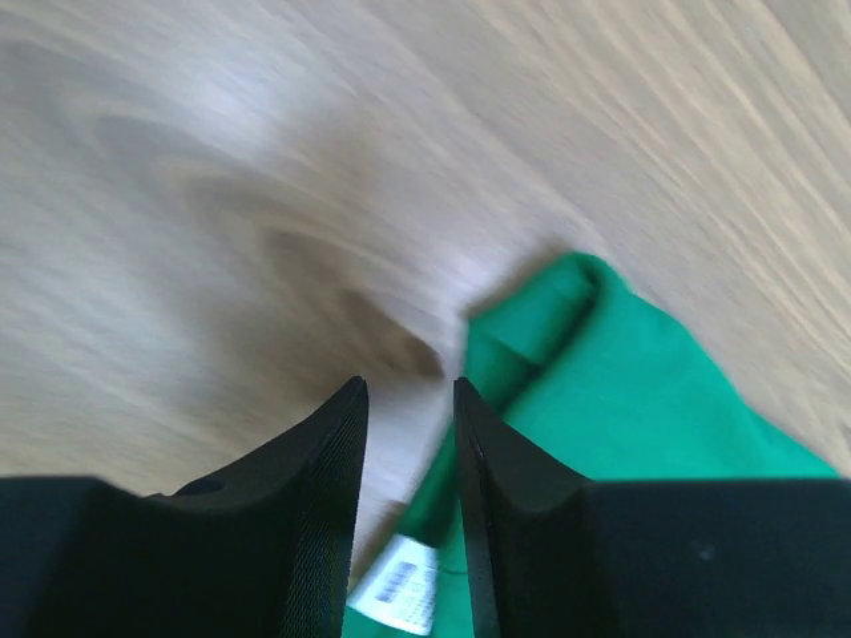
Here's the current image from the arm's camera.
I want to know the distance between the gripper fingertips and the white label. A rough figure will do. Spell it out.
seven centimetres
